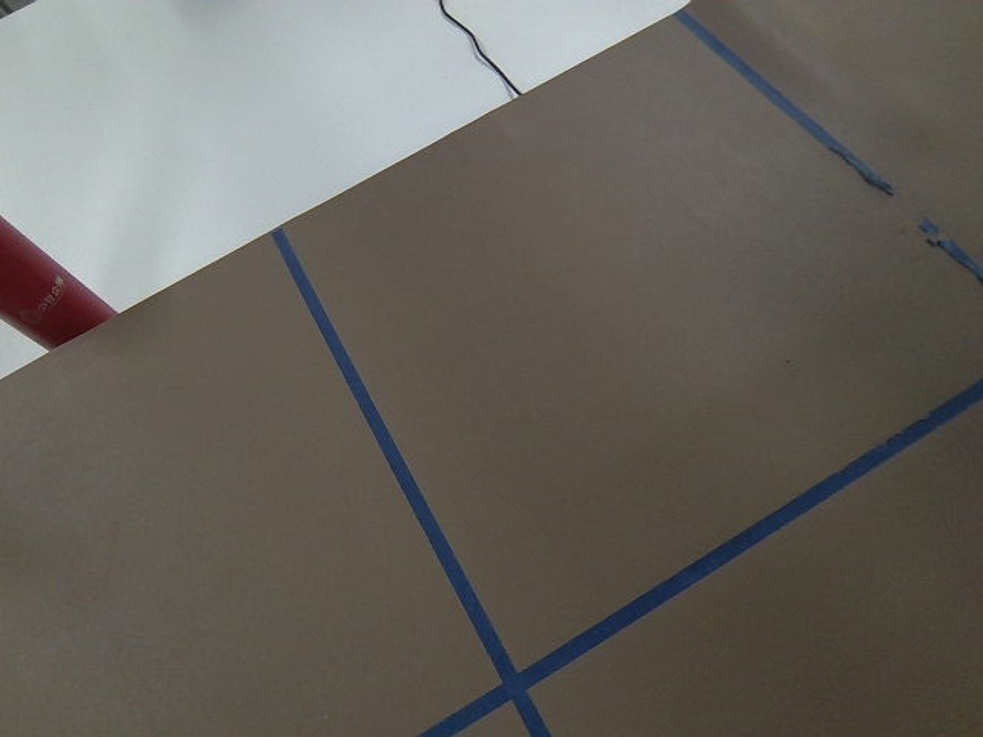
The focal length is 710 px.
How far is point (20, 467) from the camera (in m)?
0.530
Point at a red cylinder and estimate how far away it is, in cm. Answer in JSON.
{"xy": [40, 290], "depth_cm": 57.9}
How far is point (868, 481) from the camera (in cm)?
43.2
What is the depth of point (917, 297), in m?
0.479
